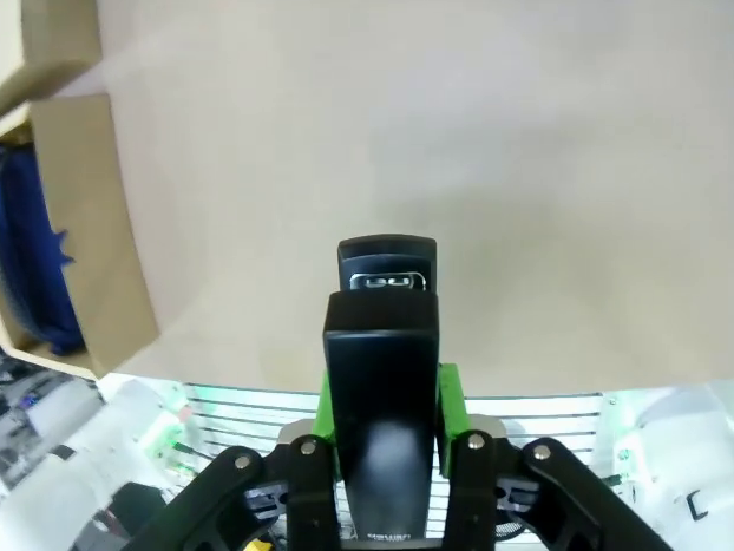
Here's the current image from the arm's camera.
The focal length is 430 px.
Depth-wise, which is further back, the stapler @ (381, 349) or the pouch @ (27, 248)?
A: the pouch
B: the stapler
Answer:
A
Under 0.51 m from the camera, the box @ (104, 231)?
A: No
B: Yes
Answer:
B
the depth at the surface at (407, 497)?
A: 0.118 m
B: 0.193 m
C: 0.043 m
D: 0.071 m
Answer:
A
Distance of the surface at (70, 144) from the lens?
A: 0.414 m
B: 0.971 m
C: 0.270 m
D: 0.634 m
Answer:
C
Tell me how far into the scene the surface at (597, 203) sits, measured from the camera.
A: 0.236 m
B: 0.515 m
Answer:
A
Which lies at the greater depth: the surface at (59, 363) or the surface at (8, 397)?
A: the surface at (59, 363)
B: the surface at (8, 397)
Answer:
B
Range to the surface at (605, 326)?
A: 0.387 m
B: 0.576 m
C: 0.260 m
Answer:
C
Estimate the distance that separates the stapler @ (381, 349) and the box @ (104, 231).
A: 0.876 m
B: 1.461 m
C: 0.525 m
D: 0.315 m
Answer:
D
